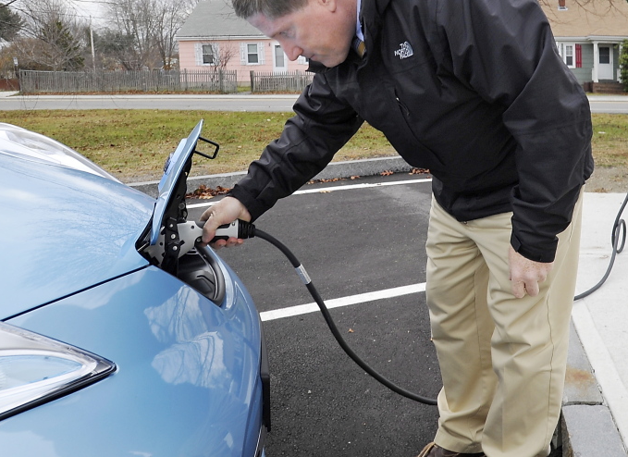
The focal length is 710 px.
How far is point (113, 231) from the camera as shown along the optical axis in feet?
5.70

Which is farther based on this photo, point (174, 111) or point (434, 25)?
point (174, 111)

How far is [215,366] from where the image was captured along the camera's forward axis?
4.82 ft

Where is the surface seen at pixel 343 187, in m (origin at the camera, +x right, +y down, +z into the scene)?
(0.27, -0.38, 6.55)

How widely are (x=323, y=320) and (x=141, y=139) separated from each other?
28.4 feet

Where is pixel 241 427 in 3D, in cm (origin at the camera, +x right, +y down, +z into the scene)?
(-15, 40, 144)

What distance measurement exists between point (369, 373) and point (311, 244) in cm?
236

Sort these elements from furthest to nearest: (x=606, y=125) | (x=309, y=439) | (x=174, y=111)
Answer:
(x=174, y=111) > (x=606, y=125) > (x=309, y=439)

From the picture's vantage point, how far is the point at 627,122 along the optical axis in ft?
42.2

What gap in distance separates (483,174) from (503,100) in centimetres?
32

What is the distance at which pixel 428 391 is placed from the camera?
281 centimetres

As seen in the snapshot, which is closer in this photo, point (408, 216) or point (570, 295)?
point (570, 295)

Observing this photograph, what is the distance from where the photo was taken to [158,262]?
1.71 metres

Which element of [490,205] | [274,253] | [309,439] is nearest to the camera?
[490,205]

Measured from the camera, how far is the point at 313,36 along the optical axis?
1.76 meters

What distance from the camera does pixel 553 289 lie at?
1.97m

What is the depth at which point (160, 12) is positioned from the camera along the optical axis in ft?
150

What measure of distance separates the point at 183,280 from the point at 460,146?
2.58 ft

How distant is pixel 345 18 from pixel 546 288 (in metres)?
0.90

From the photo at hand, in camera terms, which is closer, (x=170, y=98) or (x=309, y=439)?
(x=309, y=439)

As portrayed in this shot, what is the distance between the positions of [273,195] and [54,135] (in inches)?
431

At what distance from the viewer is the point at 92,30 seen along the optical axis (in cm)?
4390

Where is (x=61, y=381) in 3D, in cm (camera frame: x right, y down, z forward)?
(-42, 25, 118)
